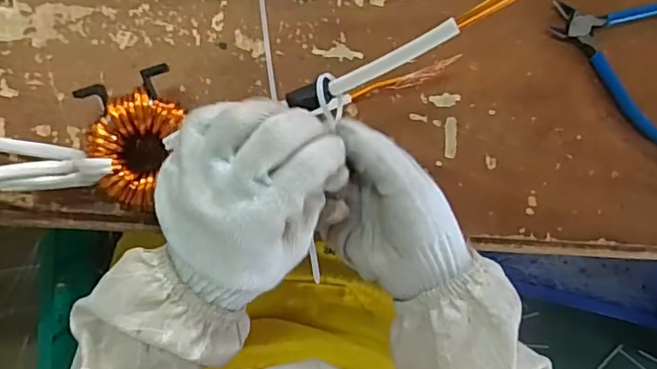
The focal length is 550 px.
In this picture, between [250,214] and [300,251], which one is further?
[300,251]

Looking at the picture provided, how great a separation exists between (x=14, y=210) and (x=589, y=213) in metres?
0.45

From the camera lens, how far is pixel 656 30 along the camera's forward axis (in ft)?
1.50

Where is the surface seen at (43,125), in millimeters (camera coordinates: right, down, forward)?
(-210, -43, 412)

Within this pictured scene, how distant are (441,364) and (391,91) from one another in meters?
0.21

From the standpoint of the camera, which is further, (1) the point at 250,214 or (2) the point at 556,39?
(2) the point at 556,39

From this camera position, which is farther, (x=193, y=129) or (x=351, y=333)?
(x=351, y=333)

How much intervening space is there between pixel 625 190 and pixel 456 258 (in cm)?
20.0

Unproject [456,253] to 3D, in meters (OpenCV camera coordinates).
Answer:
(0.081, 0.043, 0.350)

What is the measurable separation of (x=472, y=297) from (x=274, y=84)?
21.2cm

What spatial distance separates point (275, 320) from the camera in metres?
0.50

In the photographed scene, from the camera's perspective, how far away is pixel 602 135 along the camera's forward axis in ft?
1.49

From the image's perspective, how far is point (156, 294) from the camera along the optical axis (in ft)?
1.04

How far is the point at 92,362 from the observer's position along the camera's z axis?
32.9cm

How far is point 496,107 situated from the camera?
44.7 cm

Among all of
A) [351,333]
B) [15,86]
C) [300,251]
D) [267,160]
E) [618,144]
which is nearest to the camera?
[267,160]

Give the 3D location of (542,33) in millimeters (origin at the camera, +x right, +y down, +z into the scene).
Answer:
(177, -125, 450)

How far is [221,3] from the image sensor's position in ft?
1.40

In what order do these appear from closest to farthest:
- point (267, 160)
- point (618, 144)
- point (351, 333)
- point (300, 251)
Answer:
point (267, 160) → point (300, 251) → point (618, 144) → point (351, 333)

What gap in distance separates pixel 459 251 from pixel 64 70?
1.029 ft

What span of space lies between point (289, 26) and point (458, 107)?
14.9 cm

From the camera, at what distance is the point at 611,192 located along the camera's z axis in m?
0.45

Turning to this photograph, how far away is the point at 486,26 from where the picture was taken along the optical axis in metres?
0.45
